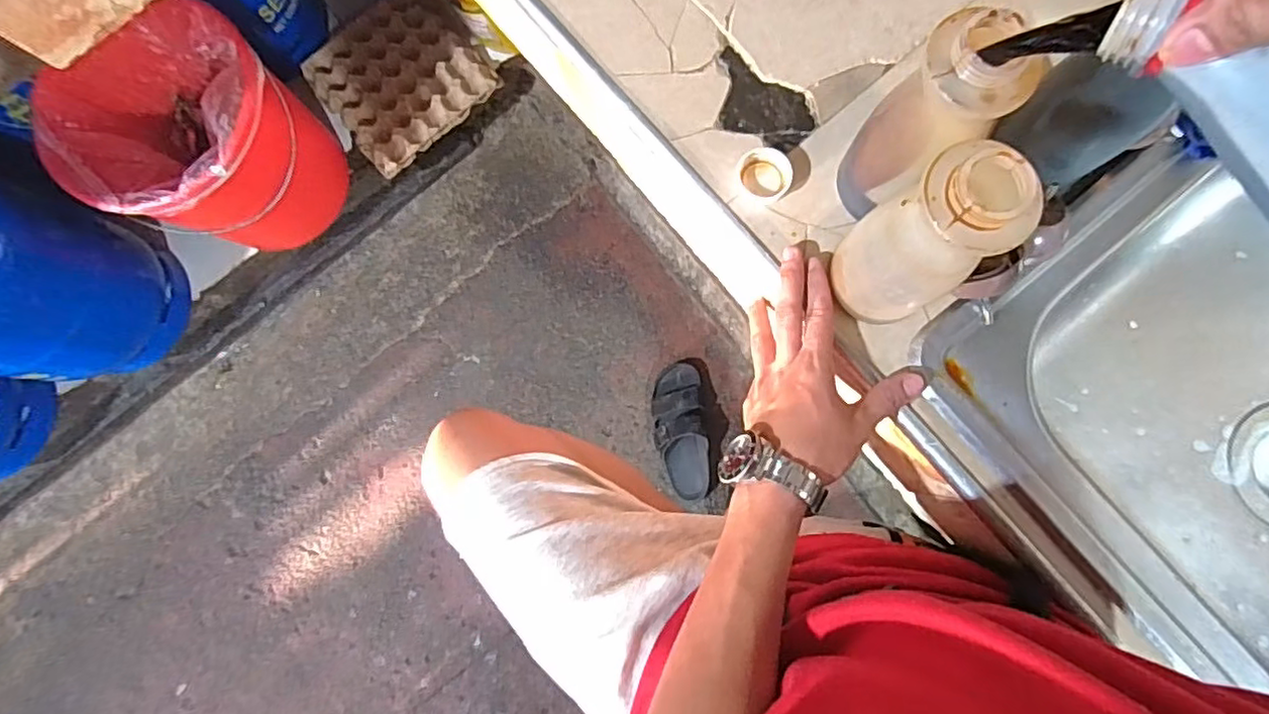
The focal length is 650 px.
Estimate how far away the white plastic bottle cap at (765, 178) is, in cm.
49.4
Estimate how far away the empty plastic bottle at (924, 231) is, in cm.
39.1
